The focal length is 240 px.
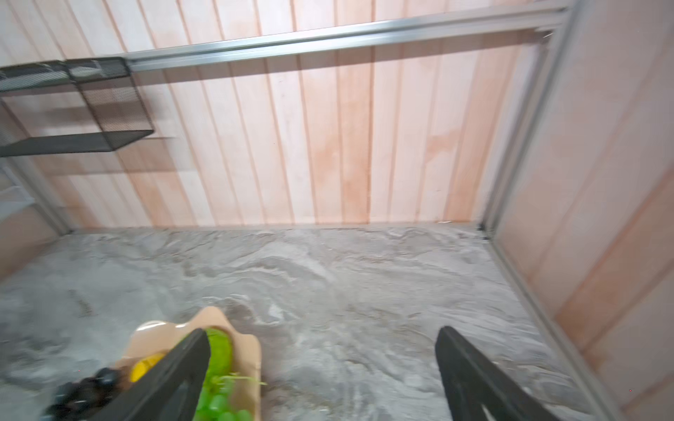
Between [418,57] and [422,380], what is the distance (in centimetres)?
48.9

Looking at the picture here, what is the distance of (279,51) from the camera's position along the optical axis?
40.8 cm

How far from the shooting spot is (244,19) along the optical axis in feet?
1.380

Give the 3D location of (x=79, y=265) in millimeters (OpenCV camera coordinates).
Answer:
(-581, 134, 569)

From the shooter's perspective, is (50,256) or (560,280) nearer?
(560,280)

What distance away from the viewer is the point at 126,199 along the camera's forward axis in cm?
66.1

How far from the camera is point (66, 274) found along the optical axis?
54.7 cm

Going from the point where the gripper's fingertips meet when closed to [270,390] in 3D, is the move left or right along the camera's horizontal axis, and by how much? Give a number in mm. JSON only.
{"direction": "left", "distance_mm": 67}

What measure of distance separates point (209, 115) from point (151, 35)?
15.8 centimetres

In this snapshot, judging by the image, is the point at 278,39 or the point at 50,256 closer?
the point at 278,39

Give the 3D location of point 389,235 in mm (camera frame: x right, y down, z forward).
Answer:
(158, 63, 541)

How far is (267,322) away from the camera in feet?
1.322

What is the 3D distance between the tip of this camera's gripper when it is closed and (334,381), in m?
0.291

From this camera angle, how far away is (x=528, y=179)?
1.500ft

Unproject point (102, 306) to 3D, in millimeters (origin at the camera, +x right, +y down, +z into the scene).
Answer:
(-429, 185, 466)

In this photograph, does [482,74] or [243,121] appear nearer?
[482,74]

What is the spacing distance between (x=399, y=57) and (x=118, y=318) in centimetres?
69.0

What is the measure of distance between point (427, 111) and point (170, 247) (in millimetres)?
660

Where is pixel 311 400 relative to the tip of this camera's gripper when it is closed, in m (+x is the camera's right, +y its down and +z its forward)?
(-0.011, 0.189, 0.217)

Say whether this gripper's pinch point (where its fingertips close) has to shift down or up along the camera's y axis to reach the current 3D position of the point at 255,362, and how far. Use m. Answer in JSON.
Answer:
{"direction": "down", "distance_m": 0.132}

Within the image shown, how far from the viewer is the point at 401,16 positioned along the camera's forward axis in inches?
15.63

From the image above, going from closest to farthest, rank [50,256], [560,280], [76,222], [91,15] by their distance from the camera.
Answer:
1. [560,280]
2. [91,15]
3. [50,256]
4. [76,222]

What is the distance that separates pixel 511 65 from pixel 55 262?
108.2cm

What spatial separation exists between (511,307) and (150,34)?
0.783 meters

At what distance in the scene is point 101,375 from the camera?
0.914 feet

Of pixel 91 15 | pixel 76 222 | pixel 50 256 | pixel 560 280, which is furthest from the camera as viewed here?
pixel 76 222

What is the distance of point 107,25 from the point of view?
44.5cm
